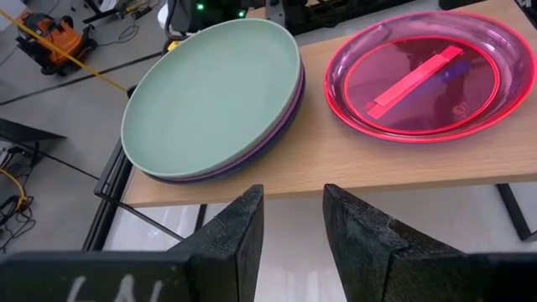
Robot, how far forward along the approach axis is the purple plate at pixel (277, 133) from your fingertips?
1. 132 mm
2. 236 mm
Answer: 1
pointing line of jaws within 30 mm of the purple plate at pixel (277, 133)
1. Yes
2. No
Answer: 1
